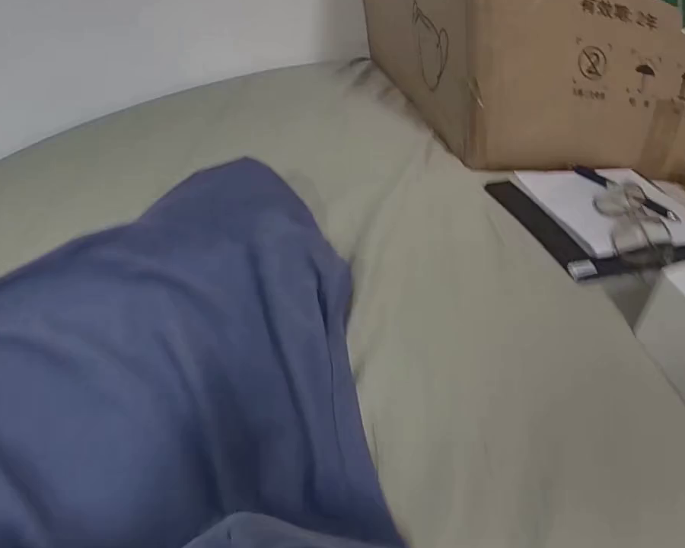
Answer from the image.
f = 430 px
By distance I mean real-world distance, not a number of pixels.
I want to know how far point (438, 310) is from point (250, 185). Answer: 228 mm
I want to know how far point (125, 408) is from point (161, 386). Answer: 31 mm
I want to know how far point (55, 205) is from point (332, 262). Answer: 467 mm
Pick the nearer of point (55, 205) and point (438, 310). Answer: point (438, 310)
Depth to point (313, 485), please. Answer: 225 mm
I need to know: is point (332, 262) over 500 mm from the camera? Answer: no
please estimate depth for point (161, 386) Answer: 279 mm
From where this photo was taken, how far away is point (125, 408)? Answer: 266 mm
